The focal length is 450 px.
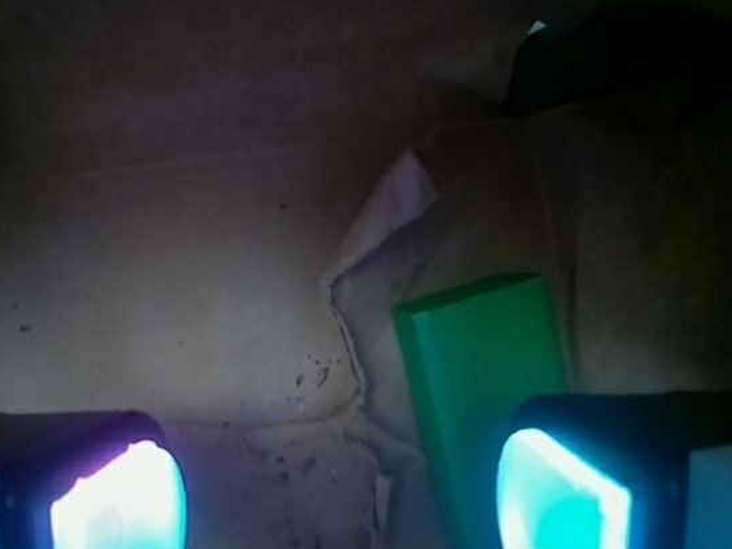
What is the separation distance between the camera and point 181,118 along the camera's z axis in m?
0.101

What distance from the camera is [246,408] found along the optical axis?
97 mm

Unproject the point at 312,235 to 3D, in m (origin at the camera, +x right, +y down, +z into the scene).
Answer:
(-0.012, -0.009, 0.103)

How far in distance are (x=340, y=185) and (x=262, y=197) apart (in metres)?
0.019

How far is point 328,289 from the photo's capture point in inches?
3.97

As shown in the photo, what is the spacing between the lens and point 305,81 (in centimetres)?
10.6

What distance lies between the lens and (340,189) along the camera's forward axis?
0.105m

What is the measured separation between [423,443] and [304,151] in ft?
0.236

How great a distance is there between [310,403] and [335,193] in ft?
0.160

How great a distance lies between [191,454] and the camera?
0.304ft

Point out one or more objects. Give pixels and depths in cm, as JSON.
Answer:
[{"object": "green block", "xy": [482, 369], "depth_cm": 8.6}]

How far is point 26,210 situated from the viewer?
0.091 metres

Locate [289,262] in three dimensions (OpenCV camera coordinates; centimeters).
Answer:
(-1.8, -0.3, 10.2)

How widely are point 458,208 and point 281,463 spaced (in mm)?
71

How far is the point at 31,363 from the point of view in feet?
0.288
